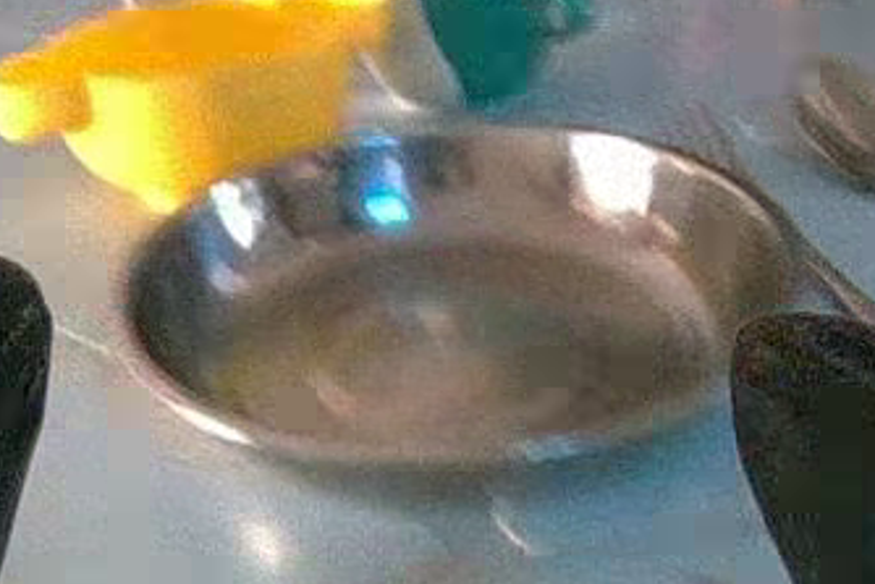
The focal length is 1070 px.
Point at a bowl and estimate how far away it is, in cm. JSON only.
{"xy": [483, 294], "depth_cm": 29.1}
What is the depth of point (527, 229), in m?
0.309
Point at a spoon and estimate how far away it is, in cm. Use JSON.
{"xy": [868, 124], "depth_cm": 33.4}
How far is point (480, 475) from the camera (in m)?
0.208
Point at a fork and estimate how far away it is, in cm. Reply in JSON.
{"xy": [698, 129], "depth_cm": 37.7}
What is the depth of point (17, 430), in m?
0.092
